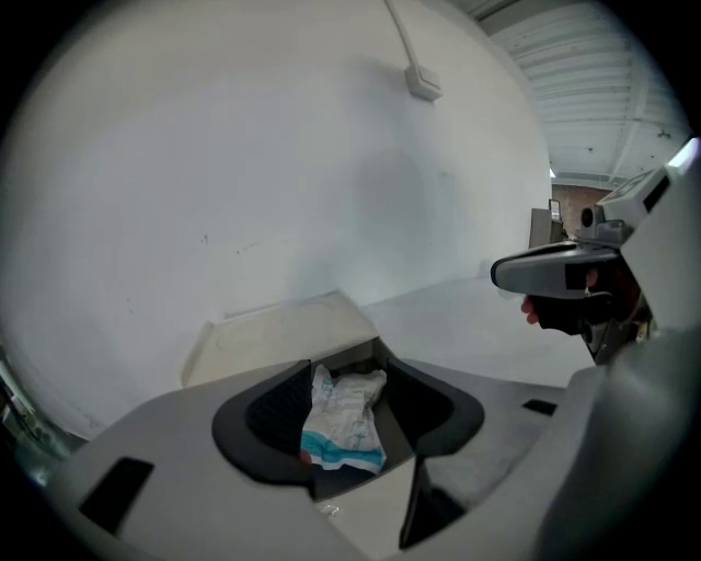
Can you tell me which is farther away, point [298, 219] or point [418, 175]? point [418, 175]
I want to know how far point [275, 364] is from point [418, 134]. ~549 millimetres
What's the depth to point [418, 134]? ~316 millimetres
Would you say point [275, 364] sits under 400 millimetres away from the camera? yes
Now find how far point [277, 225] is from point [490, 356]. ~436 millimetres
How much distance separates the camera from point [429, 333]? ~292 millimetres
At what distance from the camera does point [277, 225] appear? ~280 millimetres
